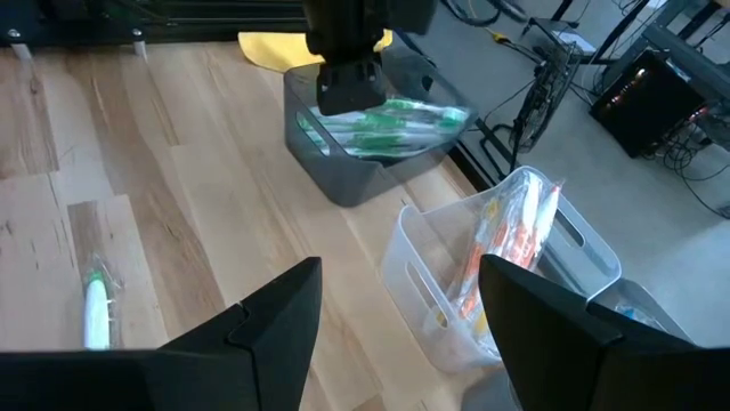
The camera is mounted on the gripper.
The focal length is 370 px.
**In terms of depth, which comes first from the camera: the spot at pixel (617, 240) or the spot at pixel (488, 247)?**
spot at pixel (488, 247)

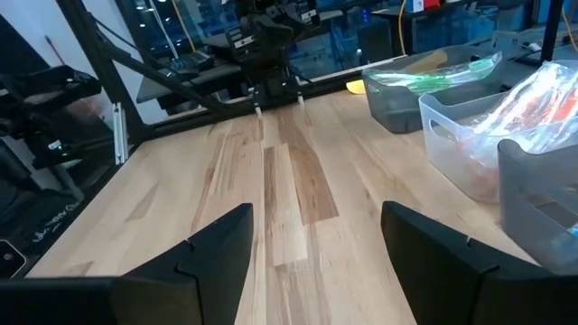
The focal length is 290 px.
**In terms of depth, which comes first from the camera: the spot at pixel (154, 130) or the spot at pixel (374, 265)?**
spot at pixel (374, 265)

